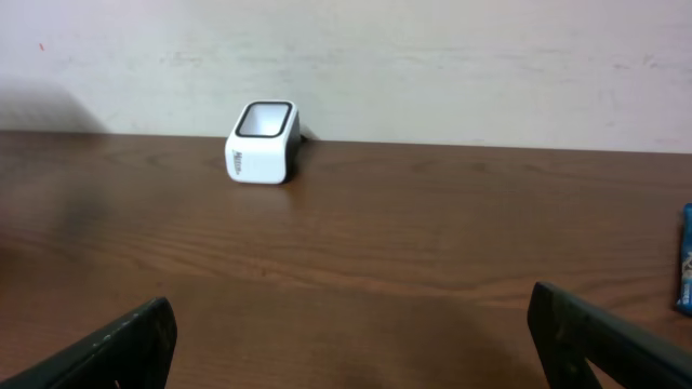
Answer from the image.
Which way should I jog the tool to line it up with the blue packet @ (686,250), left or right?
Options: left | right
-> right
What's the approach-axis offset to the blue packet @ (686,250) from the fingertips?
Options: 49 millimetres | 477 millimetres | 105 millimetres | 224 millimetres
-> 224 millimetres
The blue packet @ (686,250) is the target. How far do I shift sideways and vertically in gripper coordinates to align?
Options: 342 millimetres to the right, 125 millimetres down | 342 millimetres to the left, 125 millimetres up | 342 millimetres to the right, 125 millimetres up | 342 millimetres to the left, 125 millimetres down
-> 342 millimetres to the right, 125 millimetres down
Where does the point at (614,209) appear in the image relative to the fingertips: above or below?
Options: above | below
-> above
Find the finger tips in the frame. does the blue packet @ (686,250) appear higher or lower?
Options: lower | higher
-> higher
